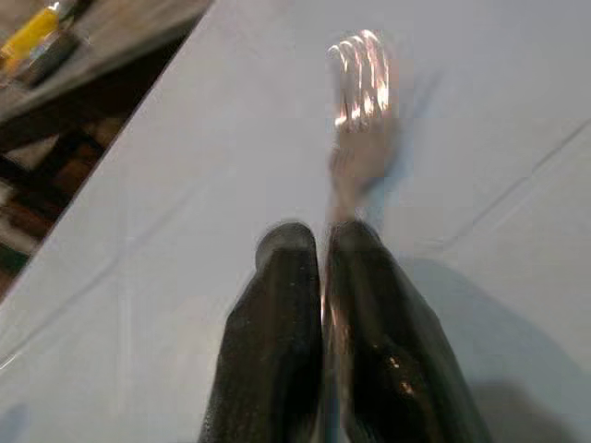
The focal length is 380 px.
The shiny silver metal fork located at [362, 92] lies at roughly 14.9 centimeters from the camera.
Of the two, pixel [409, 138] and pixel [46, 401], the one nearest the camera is pixel [409, 138].
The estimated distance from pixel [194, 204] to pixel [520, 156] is 12.8 centimeters.
